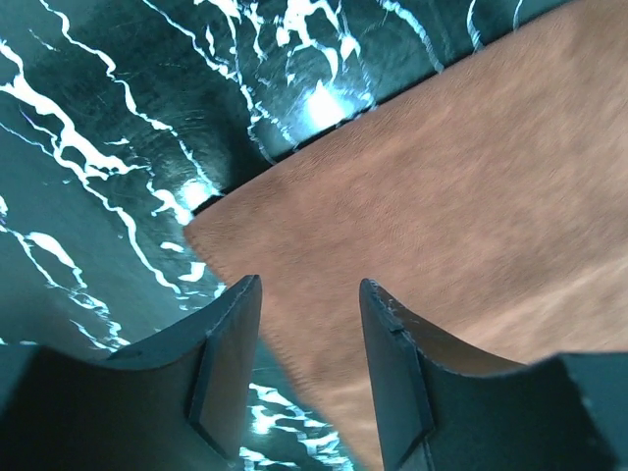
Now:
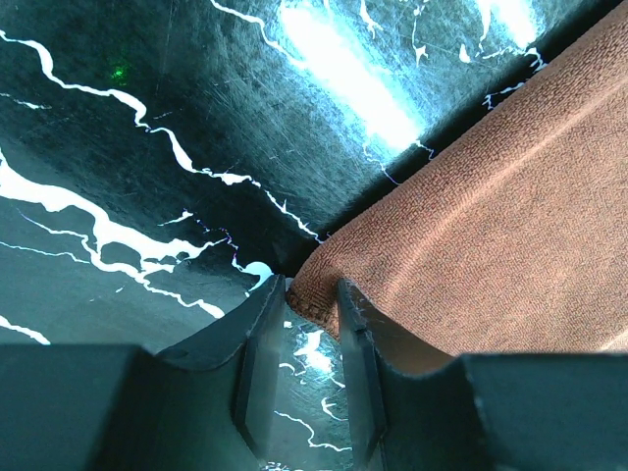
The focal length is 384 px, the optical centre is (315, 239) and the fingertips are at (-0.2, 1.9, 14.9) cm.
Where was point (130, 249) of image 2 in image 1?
[82, 155]
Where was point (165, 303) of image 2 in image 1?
[94, 202]
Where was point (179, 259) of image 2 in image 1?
[112, 171]
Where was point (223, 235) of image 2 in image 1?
[145, 163]
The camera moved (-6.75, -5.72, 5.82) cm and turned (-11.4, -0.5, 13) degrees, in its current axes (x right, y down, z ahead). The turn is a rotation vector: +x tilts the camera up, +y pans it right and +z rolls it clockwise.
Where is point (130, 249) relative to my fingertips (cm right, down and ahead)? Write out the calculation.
In image 1: (82, 155)
Lens distortion: small
Corrected for the turn = (82, 155) rotated by (11.4, 0.5, -13) degrees = (52, 130)
Parallax in y = 130 − 249 = -119 px
Pixels from centre = 130 − 239 = -109 px
Depth = (focal length × move down − pixels from centre × move ahead) / parallax = (384 × (-5.72) − (-109) × 5.82) / (-119) = (-2196.48 − (-634.38)) / (-119) = -1562.1 / (-119) = 13.1 cm
Right of the camera = (x − centre x) × depth / focal length = (130 − 315) × 13.1 / 384 = -6.3 cm
Down from the camera = (y − centre y) × depth / focal length = (249 − 239) × 13.1 / 384 = 0.3 cm
From the fingertips = (right, down, depth) − fingertips = (-6.3, 0.3, 13.1) − (-0.2, 1.9, 14.9) = (-6.1, -1.6, -1.8) cm
Between the fingers? no
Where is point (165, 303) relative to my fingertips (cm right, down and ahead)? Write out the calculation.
In image 1: (94, 202)
Lens distortion: small
Corrected for the turn = (94, 202) rotated by (11.4, 0.5, -13) degrees = (81, 176)
Parallax in y = 176 − 303 = -127 px
Pixels from centre = 176 − 239 = -63 px
Depth = (focal length × move down − pixels from centre × move ahead) / parallax = (384 × (-5.72) − (-63) × 5.82) / (-127) = (-2196.48 − (-366.66)) / (-127) = -1829.82 / (-127) = 14.4 cm
Right of the camera = (x − centre x) × depth / focal length = (165 − 315) × 14.4 / 384 = -5.6 cm
Down from the camera = (y − centre y) × depth / focal length = (303 − 239) × 14.4 / 384 = 2.4 cm
From the fingertips = (right, down, depth) − fingertips = (-5.6, 2.4, 14.4) − (-0.2, 1.9, 14.9) = (-5.4, 0.5, -0.5) cm
Between the fingers? no
